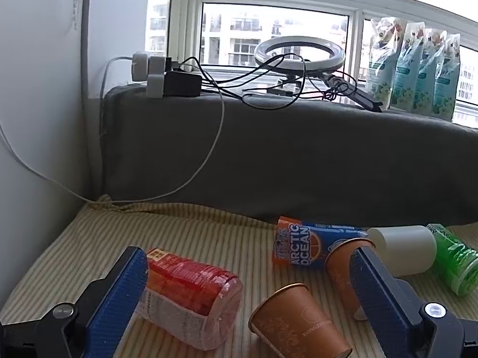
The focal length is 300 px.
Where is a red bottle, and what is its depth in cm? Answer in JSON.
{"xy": [188, 295], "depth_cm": 24.0}
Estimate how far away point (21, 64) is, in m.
0.315
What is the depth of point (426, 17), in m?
1.055
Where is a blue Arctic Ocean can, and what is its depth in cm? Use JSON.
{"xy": [303, 246], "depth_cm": 36.5}
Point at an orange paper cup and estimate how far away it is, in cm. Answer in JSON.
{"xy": [300, 331], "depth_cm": 22.9}
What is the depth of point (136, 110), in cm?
49.2
